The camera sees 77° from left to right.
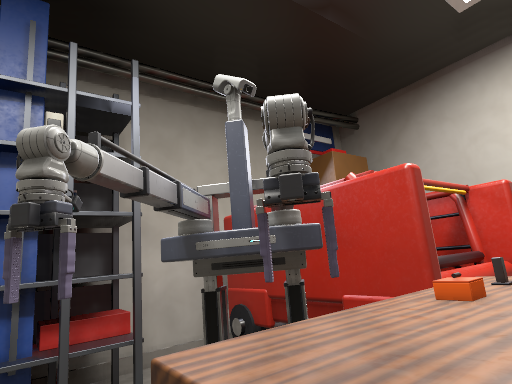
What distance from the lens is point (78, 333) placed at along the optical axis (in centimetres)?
253.8

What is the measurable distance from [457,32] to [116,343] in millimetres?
4993

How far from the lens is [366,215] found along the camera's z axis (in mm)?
2318

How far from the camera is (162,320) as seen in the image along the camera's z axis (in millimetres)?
3634

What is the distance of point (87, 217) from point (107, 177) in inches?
86.34

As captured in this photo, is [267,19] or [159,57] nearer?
[267,19]

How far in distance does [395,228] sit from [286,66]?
307.0 cm

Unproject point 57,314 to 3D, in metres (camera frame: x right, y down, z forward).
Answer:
(-1.717, 1.060, 2.809)

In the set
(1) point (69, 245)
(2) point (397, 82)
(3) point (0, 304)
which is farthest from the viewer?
(2) point (397, 82)

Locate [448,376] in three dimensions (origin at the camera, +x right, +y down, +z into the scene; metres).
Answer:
(0.241, 0.231, 0.406)

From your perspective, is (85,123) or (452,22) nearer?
(85,123)

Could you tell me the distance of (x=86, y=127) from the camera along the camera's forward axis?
3269mm

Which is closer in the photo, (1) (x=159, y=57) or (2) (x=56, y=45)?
(2) (x=56, y=45)

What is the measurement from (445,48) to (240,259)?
455.7 centimetres

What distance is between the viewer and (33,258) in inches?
93.90

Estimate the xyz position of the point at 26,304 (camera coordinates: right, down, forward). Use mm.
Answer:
(-1629, 798, 2305)

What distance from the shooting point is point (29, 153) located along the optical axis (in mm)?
518

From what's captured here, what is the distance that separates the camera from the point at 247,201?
129.3cm

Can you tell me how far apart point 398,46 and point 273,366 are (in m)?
4.671

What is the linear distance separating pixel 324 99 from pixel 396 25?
5.893 ft

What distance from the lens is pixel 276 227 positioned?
1.117 metres

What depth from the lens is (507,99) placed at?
417.9cm

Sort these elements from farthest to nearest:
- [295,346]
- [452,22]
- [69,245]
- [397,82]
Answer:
[397,82]
[452,22]
[295,346]
[69,245]
